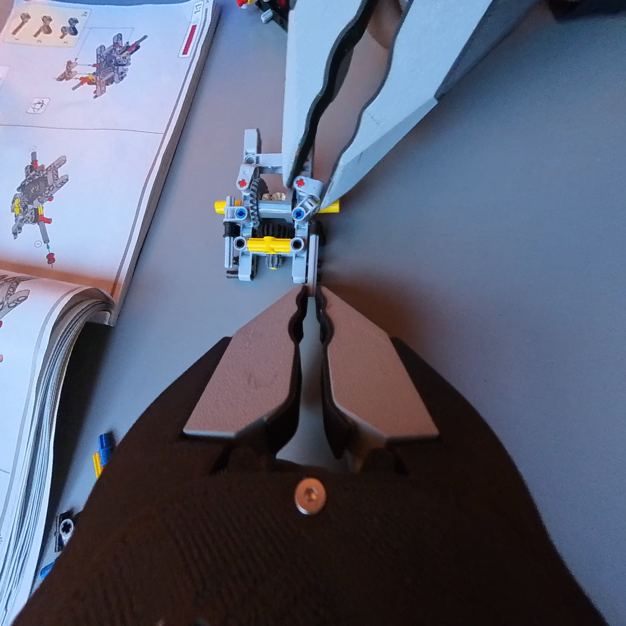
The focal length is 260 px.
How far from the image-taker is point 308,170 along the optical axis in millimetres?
143

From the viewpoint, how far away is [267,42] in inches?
8.07

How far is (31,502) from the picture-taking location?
0.443ft

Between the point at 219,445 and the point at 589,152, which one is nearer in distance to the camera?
the point at 219,445

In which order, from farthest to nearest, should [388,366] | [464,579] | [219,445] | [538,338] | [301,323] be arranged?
1. [538,338]
2. [301,323]
3. [388,366]
4. [219,445]
5. [464,579]

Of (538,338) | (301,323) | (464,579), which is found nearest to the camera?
(464,579)

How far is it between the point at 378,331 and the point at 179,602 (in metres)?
0.08

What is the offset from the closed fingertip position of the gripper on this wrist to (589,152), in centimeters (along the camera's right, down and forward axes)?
(16.4, -8.1, 0.4)

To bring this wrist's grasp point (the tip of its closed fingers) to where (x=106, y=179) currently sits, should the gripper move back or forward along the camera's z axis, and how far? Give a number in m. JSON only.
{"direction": "forward", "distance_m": 0.032}

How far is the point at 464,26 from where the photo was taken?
0.09 m

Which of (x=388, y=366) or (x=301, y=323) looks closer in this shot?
(x=388, y=366)

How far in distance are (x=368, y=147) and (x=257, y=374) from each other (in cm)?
10.8

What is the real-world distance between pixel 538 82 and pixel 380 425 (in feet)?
0.80

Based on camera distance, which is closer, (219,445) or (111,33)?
(219,445)

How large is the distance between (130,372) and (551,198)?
26.6 cm

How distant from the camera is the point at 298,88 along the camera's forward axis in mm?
113

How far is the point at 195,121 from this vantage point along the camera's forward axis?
195mm

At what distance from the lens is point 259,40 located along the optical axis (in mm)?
206

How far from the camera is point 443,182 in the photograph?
0.532 ft

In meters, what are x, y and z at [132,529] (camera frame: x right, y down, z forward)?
(-0.031, 0.038, 0.045)

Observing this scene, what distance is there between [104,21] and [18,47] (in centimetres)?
7.8

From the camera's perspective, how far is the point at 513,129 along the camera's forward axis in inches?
6.49

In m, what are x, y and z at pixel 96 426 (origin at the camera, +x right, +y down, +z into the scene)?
(-0.123, 0.065, 0.150)

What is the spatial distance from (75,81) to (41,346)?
22.6cm

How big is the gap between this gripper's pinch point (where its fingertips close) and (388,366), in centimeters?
8.0

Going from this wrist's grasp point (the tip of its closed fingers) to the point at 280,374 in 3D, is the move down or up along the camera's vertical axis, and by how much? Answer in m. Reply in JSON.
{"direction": "down", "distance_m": 0.034}

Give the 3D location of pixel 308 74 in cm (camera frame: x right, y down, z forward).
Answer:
(-0.2, -10.0, 11.1)
